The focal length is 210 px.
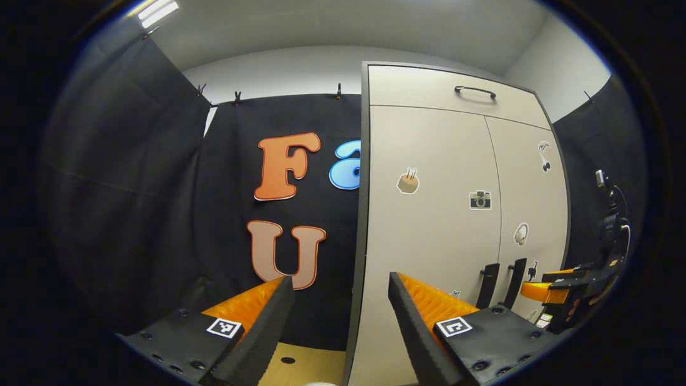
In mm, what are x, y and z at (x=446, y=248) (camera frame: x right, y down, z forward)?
(174, 109, 298)

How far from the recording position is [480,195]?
30.7 centimetres

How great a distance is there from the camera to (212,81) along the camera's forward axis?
1573mm

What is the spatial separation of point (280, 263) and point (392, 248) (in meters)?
0.56

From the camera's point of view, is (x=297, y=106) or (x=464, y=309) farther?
(x=297, y=106)

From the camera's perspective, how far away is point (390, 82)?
1.249 ft

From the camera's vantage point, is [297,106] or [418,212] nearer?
[418,212]

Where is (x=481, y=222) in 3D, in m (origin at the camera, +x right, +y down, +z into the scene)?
(0.248, 0.063, 0.297)

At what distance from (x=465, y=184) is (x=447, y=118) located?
0.16m

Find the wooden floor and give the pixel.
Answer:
(289, 364)

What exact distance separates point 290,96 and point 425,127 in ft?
2.64

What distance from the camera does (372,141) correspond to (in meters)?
0.35

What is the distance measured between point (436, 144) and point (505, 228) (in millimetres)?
229

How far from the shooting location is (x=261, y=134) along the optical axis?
82.7 cm

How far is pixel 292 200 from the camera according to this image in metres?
0.76

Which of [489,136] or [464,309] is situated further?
[489,136]

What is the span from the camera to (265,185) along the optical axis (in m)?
0.77

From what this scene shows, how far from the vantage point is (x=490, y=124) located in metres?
0.33

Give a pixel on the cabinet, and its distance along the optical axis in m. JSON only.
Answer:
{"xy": [428, 232], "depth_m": 0.308}

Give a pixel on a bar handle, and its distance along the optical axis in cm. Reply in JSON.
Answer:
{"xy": [475, 91], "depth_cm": 35.5}
